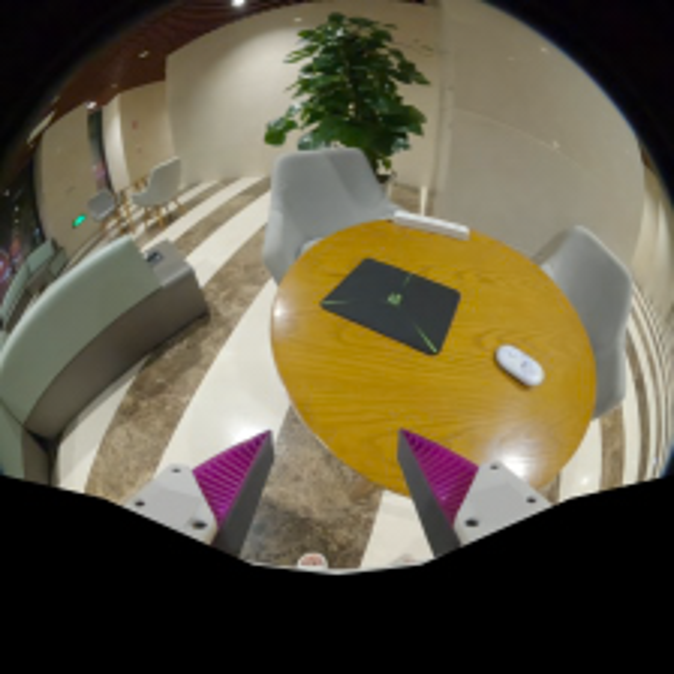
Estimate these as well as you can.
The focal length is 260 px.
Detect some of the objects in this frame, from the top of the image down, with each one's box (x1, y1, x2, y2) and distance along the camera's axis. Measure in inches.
- gray chair: [262, 147, 397, 283], 46.1 in
- gray chair: [132, 156, 181, 226], 85.3 in
- black mouse pad: [322, 259, 460, 355], 19.9 in

